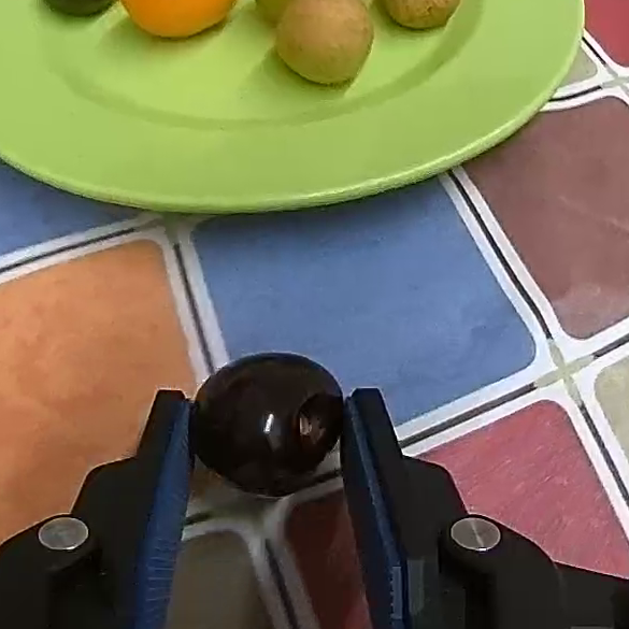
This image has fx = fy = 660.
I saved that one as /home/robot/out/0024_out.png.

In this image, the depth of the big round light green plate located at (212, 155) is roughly 16.6 centimeters.
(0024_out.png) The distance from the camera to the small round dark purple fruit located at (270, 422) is 11.2 centimeters.
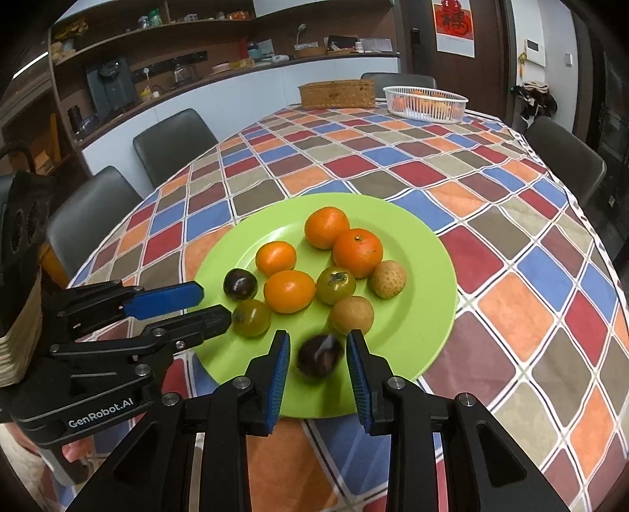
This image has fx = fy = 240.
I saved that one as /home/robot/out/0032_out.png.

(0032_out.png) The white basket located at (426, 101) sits 49.3 centimeters from the camera.
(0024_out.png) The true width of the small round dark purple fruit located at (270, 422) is 2.6 centimeters.
